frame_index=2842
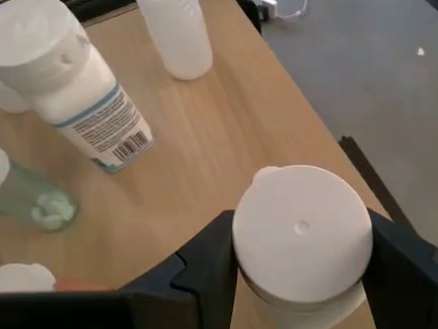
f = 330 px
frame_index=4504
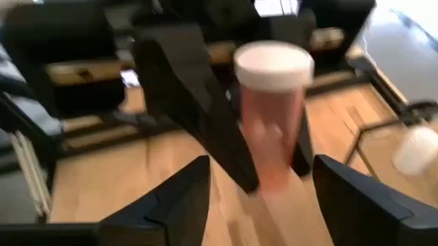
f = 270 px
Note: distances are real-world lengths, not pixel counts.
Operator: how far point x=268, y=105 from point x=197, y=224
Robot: Looks like 0.046 meters.
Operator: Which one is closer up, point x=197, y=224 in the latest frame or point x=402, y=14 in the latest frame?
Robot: Point x=197, y=224 in the latest frame, by the look of it.
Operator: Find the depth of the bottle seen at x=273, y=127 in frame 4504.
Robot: About 0.102 meters.
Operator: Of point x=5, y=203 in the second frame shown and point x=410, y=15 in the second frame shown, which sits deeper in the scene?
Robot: The farther one is point x=410, y=15 in the second frame shown.
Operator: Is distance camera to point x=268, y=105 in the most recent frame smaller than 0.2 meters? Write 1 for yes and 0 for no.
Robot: 1
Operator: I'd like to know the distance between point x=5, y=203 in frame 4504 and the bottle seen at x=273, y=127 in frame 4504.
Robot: Close to 0.642 meters.
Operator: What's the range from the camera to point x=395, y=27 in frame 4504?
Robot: Estimated at 2.030 meters.
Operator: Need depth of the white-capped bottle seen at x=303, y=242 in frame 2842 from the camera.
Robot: The white-capped bottle seen at x=303, y=242 in frame 2842 sits about 0.082 meters away.
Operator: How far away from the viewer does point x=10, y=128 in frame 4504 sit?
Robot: 0.497 meters, roughly.
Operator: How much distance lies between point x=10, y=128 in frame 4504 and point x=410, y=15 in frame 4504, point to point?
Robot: About 2.652 meters.
